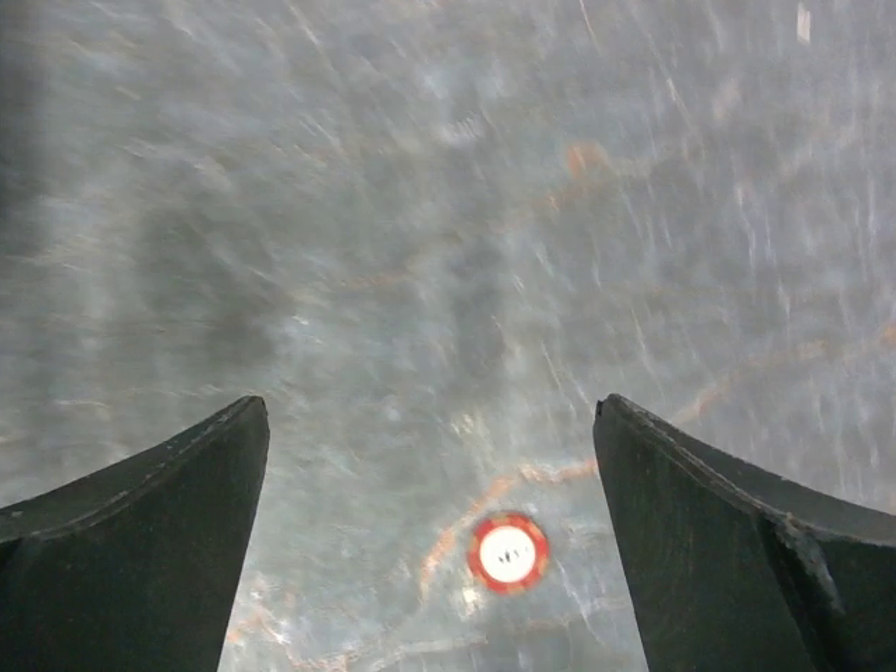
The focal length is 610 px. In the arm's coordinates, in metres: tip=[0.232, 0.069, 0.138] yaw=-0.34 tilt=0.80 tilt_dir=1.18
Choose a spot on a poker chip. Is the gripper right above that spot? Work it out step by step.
Poker chip: at (507, 549)
Spot straight below the gripper: (420, 348)
Offset right in the picture ≈ 0.041 m
Offset up in the picture ≈ -0.099 m
Picture right, in the arm's axes = (cos(yaw), sin(yaw)) = (cos(-0.34), sin(-0.34)) = (0.943, -0.333)
Picture up, in the arm's axes = (-sin(yaw), cos(yaw)) = (0.333, 0.943)
Move = offset right × picture right + offset up × picture up = 0.041 × (0.943, -0.333) + (-0.099) × (0.333, 0.943) = (0.006, -0.107) m
Target = tip + move = (0.232, 0.069) + (0.006, -0.107) = (0.238, -0.038) m
Distance to move = √(0.006² + (-0.107)²) = 0.107 m
Lined up (within 0.02 m)? 0.107 ≥ 0.02, so no
